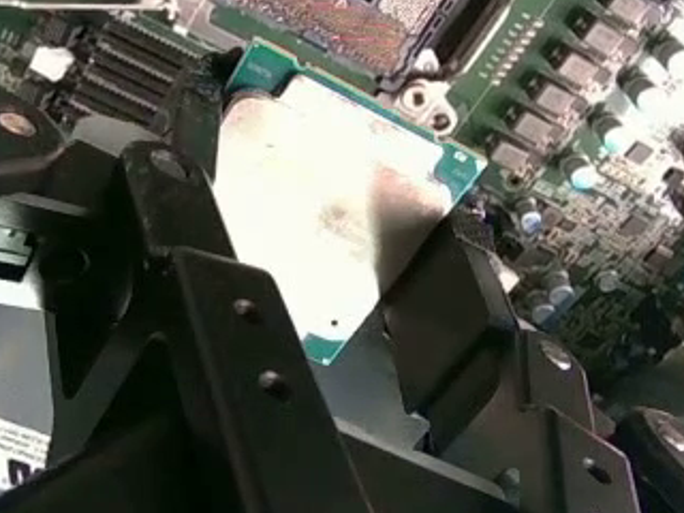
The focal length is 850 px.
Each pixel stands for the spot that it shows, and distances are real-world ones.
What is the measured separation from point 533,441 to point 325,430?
0.121 ft

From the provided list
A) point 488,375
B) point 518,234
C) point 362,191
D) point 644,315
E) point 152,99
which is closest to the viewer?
point 488,375

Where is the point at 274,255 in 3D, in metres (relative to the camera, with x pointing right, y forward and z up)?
(-0.012, 0.146, 0.000)

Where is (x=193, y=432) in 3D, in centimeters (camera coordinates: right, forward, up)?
(-1.4, 7.8, -1.6)

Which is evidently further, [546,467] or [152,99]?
[152,99]

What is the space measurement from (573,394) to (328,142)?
5.7 cm

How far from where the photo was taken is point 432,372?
0.138m

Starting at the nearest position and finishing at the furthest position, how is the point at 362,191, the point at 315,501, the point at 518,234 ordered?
the point at 315,501
the point at 362,191
the point at 518,234

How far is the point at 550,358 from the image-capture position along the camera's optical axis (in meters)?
0.129

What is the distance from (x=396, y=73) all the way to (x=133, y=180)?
143mm

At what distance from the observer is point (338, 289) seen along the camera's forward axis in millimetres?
152

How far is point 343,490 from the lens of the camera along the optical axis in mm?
73

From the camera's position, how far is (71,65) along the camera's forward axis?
0.713 ft

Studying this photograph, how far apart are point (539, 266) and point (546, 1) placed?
8.9 centimetres

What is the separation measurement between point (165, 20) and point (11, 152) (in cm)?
13.8

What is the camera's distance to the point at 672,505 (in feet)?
0.370

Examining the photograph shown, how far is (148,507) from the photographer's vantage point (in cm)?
7.2

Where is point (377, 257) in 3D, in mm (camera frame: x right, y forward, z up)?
(6, 153, 0)

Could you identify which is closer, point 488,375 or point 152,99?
point 488,375

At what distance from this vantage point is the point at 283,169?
0.471 feet

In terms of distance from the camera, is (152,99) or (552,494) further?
(152,99)

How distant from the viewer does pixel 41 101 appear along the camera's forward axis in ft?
0.746
